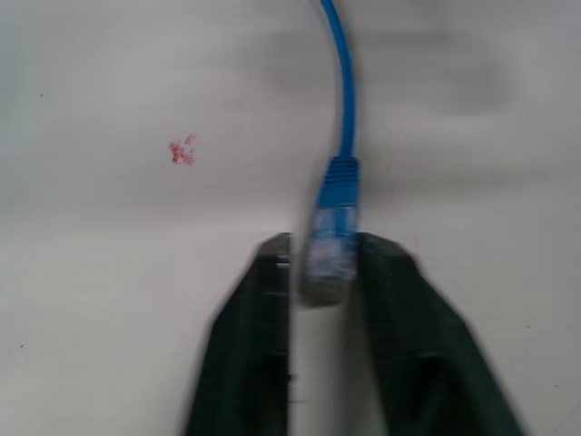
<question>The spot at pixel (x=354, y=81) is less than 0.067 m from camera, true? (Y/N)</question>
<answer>N</answer>
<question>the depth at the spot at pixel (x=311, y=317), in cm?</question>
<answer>Maybe 9.5 cm.</answer>
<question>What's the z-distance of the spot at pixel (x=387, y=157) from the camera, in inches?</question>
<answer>Estimated at 4.3 in.</answer>
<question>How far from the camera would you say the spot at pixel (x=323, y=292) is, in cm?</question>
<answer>Its depth is about 9.2 cm.</answer>
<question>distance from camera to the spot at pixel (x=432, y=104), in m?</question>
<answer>The camera is 0.116 m from the spot at pixel (x=432, y=104).</answer>
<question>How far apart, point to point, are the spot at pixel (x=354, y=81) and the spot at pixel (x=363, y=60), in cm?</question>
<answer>Around 1.0 cm, point to point.</answer>
